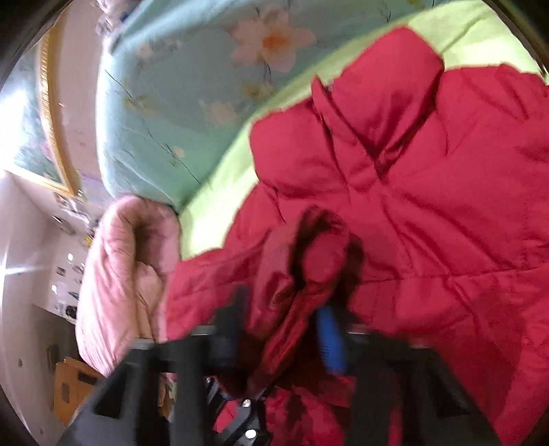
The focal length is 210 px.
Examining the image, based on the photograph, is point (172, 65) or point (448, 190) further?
point (172, 65)

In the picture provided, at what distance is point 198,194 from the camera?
51.4cm

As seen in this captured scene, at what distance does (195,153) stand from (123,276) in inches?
15.49

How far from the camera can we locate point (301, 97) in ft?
0.781

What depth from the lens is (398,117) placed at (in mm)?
131

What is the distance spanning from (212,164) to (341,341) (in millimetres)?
436

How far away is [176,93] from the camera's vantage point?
0.247m

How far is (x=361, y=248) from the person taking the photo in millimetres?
124

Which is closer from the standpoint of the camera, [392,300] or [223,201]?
[392,300]

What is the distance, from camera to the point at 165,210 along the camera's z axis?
58.8 centimetres

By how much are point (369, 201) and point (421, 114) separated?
0.088m

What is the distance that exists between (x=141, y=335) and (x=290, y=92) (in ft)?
2.202

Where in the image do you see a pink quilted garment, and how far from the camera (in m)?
(127, 271), 0.482 m

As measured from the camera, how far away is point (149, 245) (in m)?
0.594

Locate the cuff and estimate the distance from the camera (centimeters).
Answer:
(319, 254), 9.8 centimeters

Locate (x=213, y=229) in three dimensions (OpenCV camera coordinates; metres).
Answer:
(-0.132, -0.007, 0.428)

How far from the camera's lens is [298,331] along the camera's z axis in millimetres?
91

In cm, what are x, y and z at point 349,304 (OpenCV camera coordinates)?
(4.4, 4.3, 11.8)

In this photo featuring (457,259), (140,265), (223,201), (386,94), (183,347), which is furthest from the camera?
(140,265)
